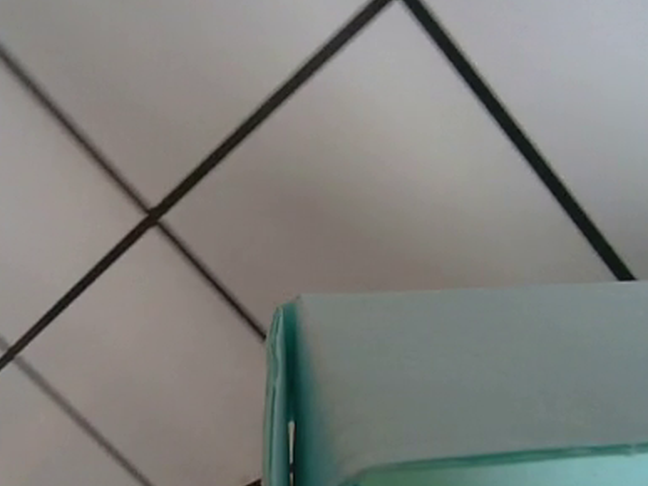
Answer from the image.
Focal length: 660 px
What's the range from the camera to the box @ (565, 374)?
6.8 cm
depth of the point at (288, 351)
8.1 cm
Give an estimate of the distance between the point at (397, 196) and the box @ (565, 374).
11.7 cm
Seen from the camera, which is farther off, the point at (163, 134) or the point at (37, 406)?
the point at (37, 406)
